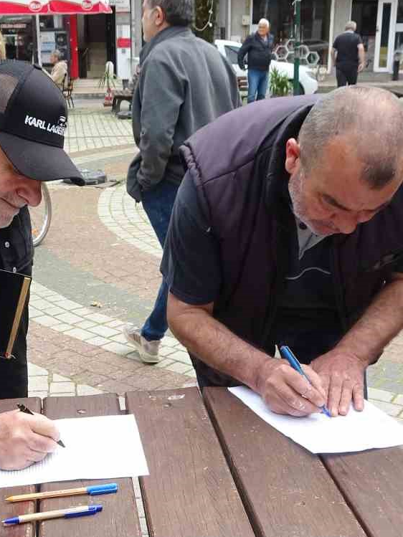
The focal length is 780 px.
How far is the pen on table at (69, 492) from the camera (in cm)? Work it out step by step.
Opposite edges: (6, 500), (118, 487)
Actual span ~ 23.3 cm
Apparent span = sqrt((118 - 6)**2 + (500 - 487)**2) = 113 px
Depth = focal length * actual span / apparent span = 780 * 23.3 / 113 = 160.8 cm
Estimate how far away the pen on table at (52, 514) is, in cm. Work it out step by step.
Opposite edges: (2, 523), (103, 507)
Actual span ~ 19.9 cm
Apparent span = sqrt((103 - 2)**2 + (523 - 507)**2) = 102 px
Depth = focal length * actual span / apparent span = 780 * 19.9 / 102 = 152.2 cm
